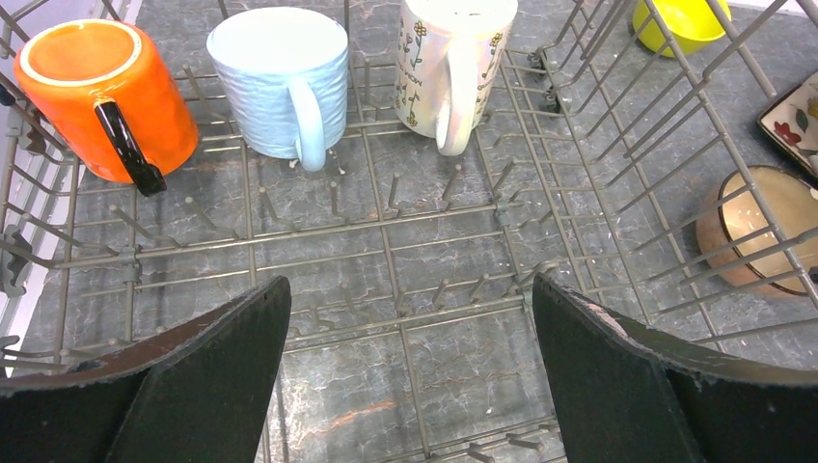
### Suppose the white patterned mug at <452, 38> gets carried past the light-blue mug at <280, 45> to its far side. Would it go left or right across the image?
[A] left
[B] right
A

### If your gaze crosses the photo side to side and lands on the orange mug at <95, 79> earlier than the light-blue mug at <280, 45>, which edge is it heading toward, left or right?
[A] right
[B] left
A

